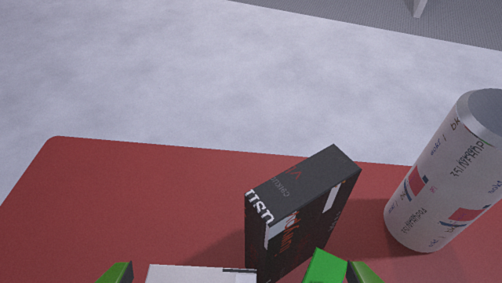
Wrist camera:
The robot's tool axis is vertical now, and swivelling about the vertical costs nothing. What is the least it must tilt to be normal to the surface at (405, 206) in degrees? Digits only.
90
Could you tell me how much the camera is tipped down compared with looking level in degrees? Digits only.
49
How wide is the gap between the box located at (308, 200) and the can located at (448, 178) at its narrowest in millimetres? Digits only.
57
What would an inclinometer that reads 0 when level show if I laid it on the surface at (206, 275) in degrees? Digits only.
0
